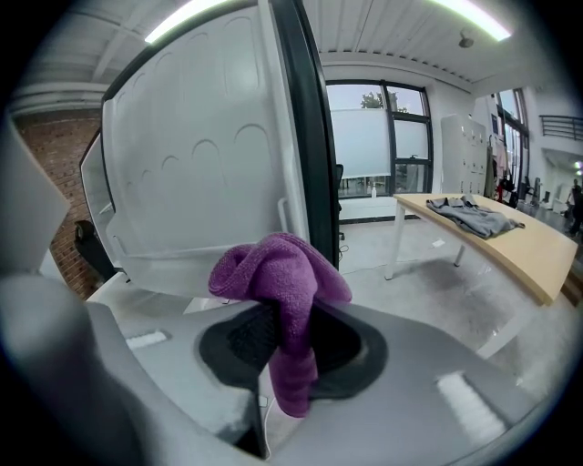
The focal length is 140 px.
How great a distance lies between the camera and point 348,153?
203.5 cm

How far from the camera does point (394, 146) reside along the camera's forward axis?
1.840 meters

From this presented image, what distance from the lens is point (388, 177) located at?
6.943 feet

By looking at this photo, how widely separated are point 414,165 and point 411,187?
441 millimetres

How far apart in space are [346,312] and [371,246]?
176.0 centimetres

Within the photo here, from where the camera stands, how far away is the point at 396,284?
1.019 meters

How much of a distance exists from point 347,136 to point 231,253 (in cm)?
255.1

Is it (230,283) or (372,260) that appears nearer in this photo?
(230,283)

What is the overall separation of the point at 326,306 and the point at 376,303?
117.9 cm

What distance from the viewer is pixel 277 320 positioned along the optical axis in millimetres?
88

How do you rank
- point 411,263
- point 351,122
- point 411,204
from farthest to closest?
point 351,122, point 411,263, point 411,204

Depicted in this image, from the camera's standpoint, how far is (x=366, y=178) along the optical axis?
2219 mm

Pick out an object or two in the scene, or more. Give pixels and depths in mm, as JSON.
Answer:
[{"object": "cloth", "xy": [278, 274], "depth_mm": 91}]

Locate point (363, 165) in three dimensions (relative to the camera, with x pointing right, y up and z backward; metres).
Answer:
(1.169, 1.113, -2.088)

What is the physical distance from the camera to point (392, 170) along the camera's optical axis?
2035 mm

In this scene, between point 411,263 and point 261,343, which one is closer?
point 261,343

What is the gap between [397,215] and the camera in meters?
0.839

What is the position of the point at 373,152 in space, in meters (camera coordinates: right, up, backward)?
(1.327, 1.318, -1.965)
